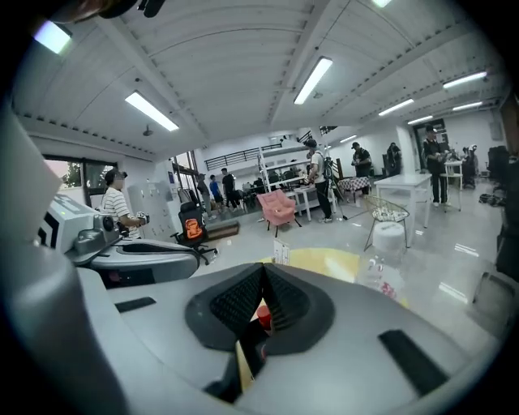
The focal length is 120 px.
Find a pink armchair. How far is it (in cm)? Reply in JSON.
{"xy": [278, 207], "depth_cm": 277.4}
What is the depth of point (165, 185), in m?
3.291
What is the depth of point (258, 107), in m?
2.554
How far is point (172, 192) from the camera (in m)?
3.992
